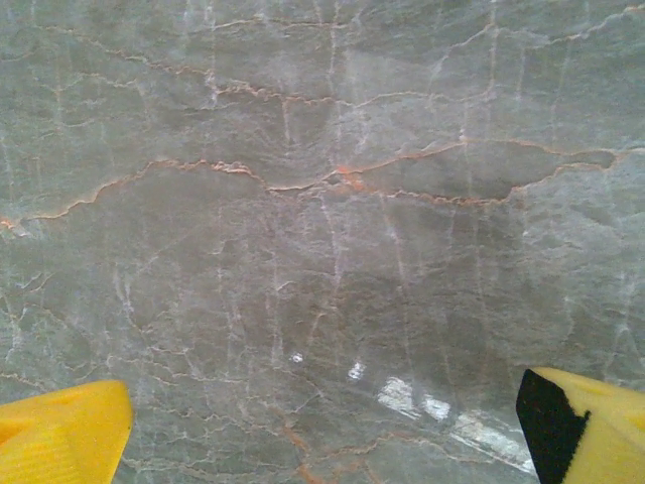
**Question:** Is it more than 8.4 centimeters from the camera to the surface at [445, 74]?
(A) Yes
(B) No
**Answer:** (A)

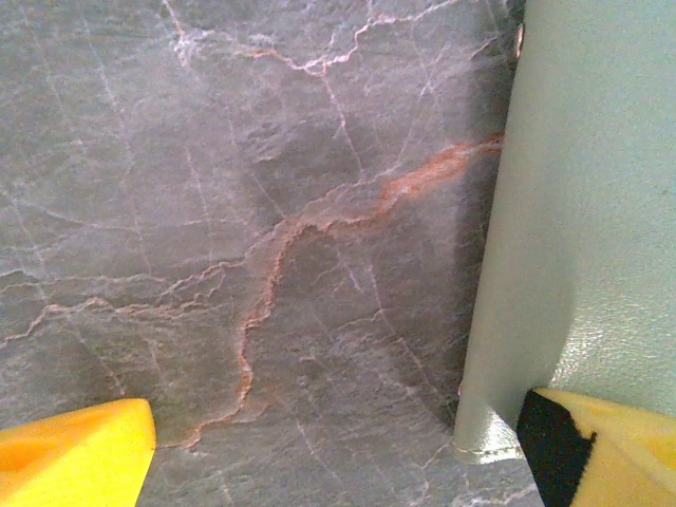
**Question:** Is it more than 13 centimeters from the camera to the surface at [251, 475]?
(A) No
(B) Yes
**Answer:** (A)

